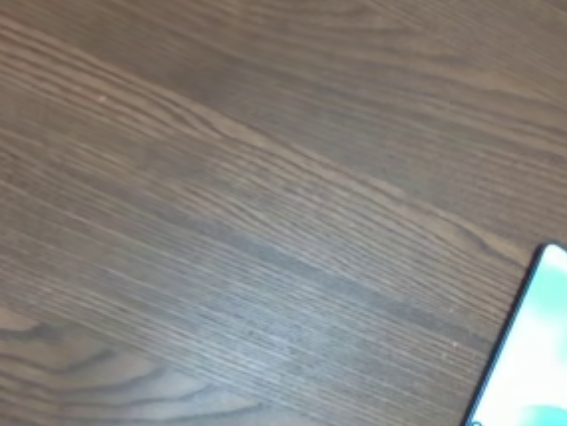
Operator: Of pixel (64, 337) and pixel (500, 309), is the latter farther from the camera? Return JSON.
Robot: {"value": true}
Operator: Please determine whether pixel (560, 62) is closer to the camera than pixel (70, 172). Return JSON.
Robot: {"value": false}
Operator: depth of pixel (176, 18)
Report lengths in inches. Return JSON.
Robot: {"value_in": 17.2}
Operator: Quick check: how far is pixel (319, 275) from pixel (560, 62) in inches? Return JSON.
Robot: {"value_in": 10.3}
